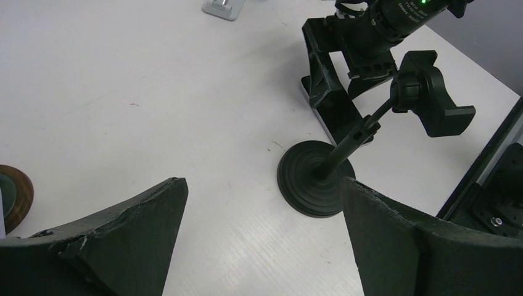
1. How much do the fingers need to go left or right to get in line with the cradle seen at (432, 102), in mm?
right: 114
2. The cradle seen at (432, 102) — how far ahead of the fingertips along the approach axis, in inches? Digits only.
2
